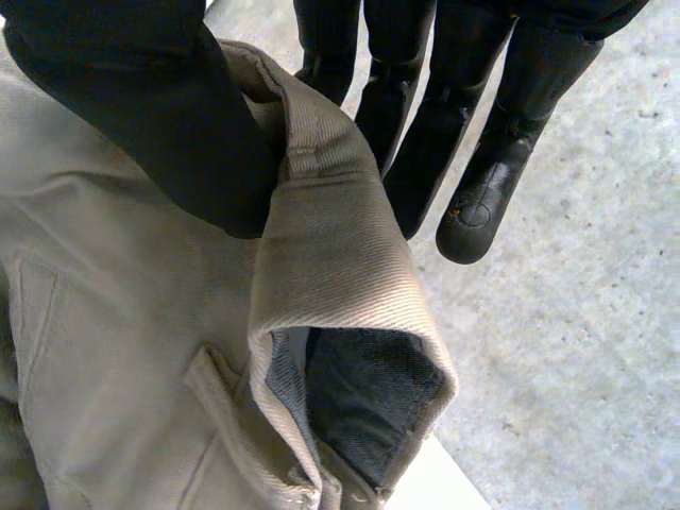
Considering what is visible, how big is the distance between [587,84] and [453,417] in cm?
56.7

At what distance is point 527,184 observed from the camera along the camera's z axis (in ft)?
2.171

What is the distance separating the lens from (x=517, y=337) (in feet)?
2.162

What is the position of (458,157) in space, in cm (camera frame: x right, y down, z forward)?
(20.4, -15.7, 70.0)

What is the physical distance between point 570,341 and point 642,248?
0.171 metres

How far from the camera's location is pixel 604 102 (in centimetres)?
62.8

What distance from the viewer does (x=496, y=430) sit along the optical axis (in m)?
0.665

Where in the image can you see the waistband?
(319, 244)

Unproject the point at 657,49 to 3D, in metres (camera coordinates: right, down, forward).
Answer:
(0.469, -0.296, 0.607)

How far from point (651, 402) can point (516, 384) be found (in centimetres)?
17.9

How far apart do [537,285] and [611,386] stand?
0.583 feet

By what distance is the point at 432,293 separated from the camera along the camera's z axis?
2.323ft

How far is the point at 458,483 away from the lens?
636 mm

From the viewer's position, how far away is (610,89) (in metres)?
0.626

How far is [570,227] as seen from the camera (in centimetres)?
63.9
